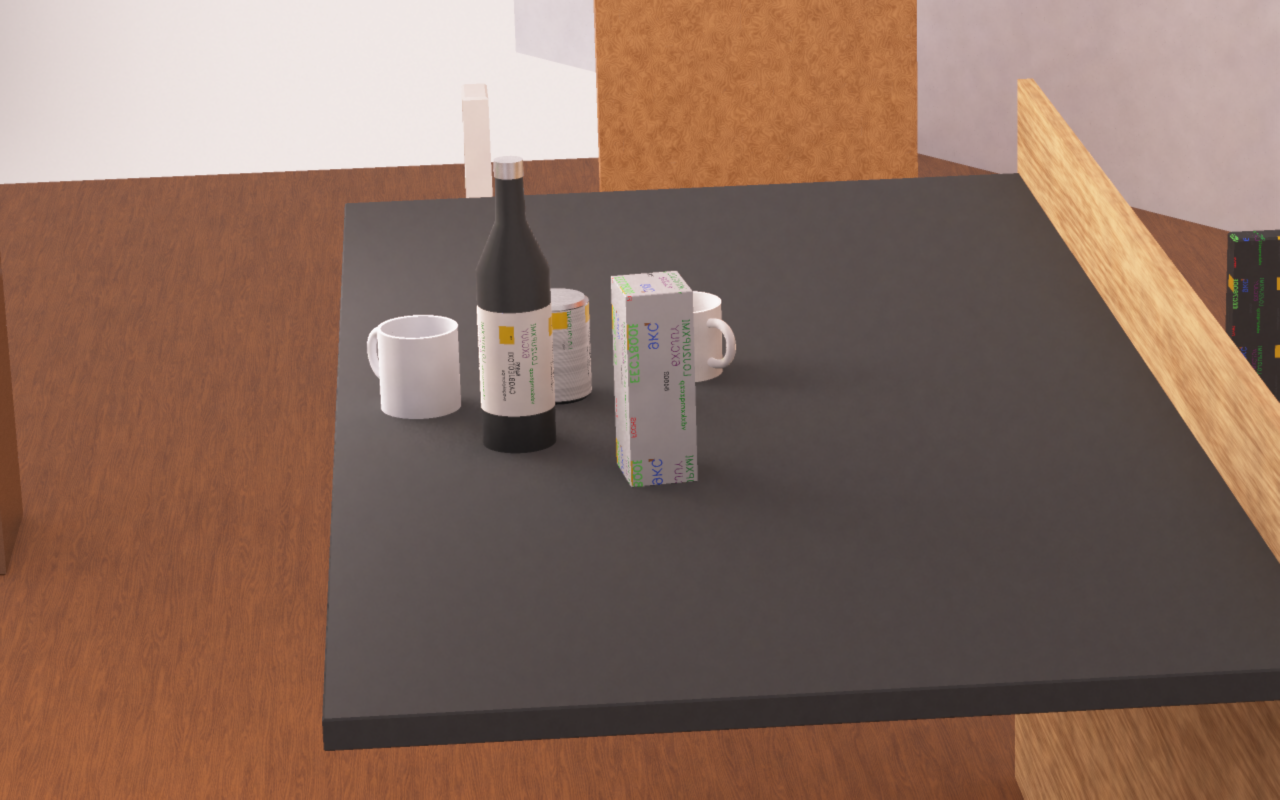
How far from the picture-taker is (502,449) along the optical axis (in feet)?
12.119

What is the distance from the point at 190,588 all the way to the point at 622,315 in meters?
2.369

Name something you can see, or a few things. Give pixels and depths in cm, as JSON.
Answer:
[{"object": "mug", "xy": [417, 366], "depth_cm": 378.9}, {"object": "bottle", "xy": [514, 325], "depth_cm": 364.8}]

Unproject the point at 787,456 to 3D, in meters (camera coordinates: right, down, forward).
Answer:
(0.150, 0.057, 3.657)

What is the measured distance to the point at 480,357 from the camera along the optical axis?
3687 millimetres

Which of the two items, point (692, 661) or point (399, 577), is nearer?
point (692, 661)

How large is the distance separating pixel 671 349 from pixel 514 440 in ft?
0.762

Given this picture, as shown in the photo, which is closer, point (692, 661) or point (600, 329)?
point (692, 661)

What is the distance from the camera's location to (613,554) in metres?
3.403

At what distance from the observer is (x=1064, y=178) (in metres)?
4.368

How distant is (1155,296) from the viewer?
12.624 ft

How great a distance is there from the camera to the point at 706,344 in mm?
3894

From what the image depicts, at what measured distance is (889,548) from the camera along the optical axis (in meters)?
3.397

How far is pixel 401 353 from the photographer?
12.426ft

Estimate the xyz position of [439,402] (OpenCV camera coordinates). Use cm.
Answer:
(-21.2, 0.3, 380.8)

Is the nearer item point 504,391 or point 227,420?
point 504,391

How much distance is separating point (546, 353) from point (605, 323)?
44.7 centimetres

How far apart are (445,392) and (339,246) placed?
3.918m
